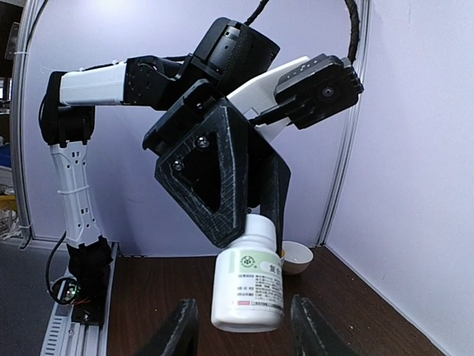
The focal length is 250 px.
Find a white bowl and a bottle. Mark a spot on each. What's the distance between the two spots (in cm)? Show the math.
White bowl: pixel (298, 256), depth ≈ 68.7 cm
Bottle: pixel (247, 296), depth ≈ 8.7 cm
Difference in the image plane ≈ 24.7 cm
Depth difference = 68.7 - 8.7 = 60.0 cm
Distance = sqrt(difference in the image plane^2 + depth difference^2) = sqrt(24.7^2 + 60.0^2) = 64.9 cm
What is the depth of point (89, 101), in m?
0.300
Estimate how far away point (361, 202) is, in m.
0.768
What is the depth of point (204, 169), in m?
0.150
